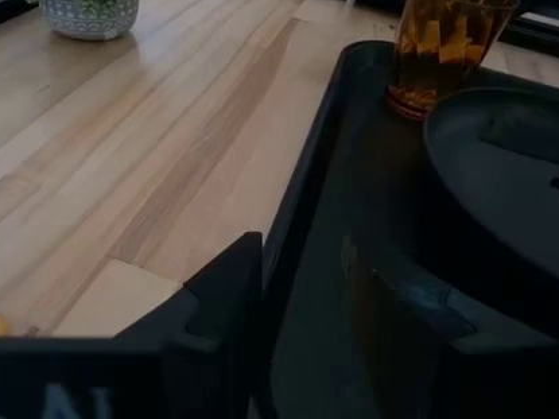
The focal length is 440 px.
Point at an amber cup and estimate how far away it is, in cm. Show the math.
Position in the image: (447, 22)
Edge pixels: (397, 32), (481, 60)
Apparent size = sqrt((481 - 397)^2 + (60 - 32)^2) = 89 px
True size: about 7.4 cm
Distance = focal length * true size / apparent size = 440 * 7.4 / 89 = 36.6 cm
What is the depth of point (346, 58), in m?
0.441
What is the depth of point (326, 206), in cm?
30.4
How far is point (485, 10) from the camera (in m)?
0.326
